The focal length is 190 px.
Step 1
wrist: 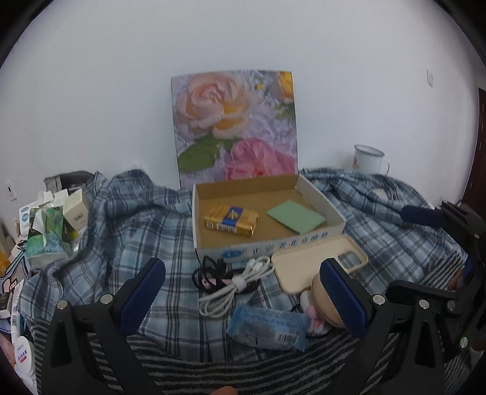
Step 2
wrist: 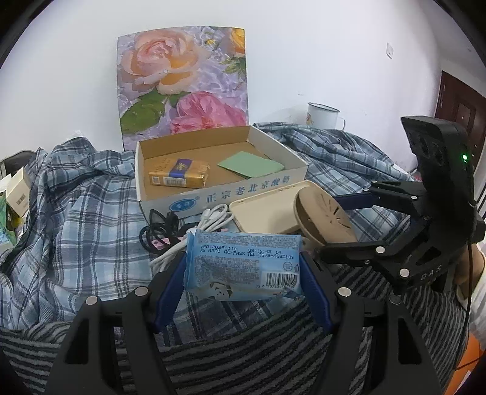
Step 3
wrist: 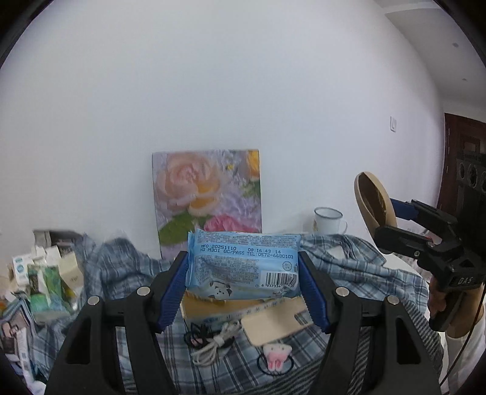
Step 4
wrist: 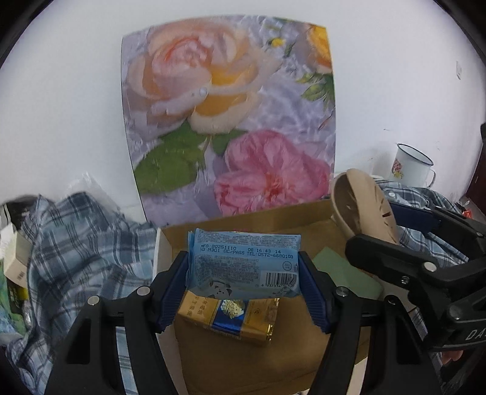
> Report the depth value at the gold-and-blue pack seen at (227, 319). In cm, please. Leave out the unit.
13.8
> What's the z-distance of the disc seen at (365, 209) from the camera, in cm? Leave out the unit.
9.9
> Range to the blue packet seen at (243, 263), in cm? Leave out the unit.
9.9
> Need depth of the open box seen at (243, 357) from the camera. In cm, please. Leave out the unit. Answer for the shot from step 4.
12.4
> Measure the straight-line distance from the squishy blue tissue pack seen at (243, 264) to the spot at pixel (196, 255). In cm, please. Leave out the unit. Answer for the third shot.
2.7
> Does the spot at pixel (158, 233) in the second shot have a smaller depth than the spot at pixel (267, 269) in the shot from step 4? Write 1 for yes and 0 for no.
0
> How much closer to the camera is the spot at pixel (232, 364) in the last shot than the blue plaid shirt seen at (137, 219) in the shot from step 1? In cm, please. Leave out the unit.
20.7
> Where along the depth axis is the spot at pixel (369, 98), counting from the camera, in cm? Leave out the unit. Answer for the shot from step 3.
65.7
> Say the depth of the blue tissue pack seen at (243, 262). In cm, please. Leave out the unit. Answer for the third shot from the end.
10.0
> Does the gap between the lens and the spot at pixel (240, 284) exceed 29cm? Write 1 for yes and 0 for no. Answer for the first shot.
0
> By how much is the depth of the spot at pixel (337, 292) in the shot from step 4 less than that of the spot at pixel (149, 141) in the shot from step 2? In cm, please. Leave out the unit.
22.5
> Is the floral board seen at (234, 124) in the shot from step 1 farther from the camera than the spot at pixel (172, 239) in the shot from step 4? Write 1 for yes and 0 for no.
1
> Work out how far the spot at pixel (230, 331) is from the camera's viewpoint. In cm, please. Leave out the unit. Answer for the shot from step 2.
12.6
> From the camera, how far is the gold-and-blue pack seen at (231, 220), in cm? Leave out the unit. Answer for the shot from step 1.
30.7
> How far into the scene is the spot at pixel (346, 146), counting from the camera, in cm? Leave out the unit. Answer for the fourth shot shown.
33.6
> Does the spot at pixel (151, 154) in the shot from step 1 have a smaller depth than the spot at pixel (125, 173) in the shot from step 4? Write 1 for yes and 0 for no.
0
